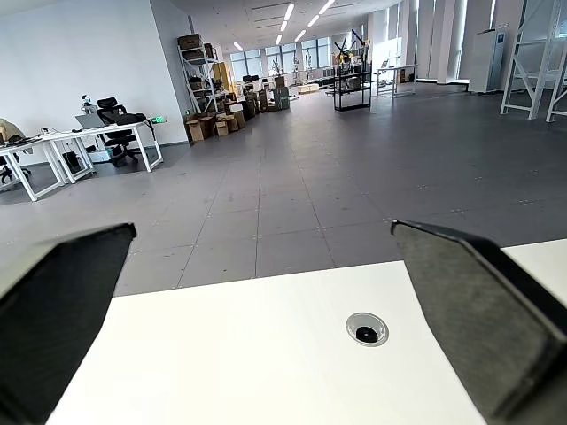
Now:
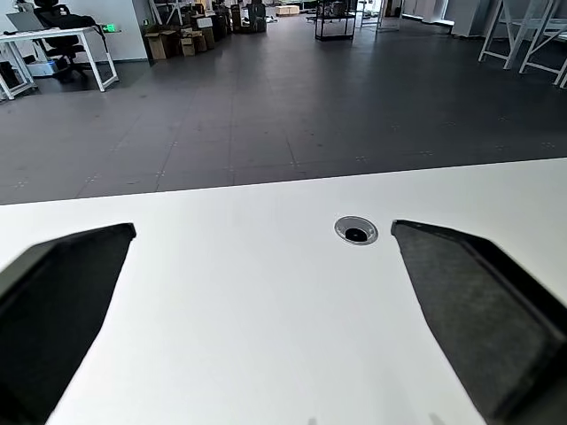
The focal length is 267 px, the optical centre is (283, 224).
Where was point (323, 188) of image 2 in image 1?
[335, 279]
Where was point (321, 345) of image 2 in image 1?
out of view
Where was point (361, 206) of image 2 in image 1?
[373, 300]
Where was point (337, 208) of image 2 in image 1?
[350, 307]
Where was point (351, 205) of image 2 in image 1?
[363, 299]
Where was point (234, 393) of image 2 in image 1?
out of view
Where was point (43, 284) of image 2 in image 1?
on the gripper
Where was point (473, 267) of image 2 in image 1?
on the gripper
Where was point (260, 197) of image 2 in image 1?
[275, 292]
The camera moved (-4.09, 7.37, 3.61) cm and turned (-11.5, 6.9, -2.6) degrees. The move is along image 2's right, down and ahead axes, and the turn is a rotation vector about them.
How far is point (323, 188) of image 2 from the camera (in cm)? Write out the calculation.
Match in image 1: (335, 279)
Lens distortion: small
With the camera's turn undone = (335, 279) rotated by (11.5, -6.9, 2.6) degrees = (300, 226)
Parallax in y = 226 - 188 = 38 px
Pixels from centre = 226 - 224 = 2 px
Depth = (focal length · move down - pixels from centre · move ahead) / parallax = (267 · 7.37 - 2 · 3.61) / 38 = (1967.79 - 7.22) / 38 = 1960.57 / 38 = 51.6 cm
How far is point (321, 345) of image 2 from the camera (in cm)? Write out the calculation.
Match in image 1: out of view, so can't triangulate
Depth by eye ≈ 28.7 cm
